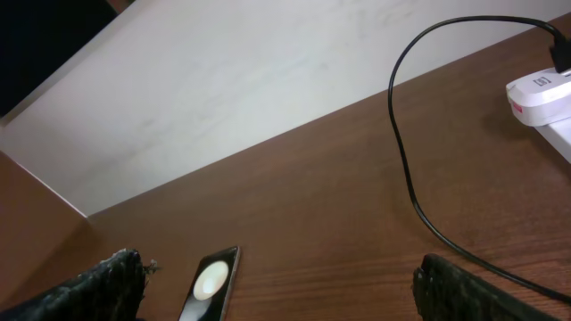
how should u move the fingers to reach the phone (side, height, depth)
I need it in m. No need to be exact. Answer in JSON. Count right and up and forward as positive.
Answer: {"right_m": -0.10, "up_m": -0.24, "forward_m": 0.17}
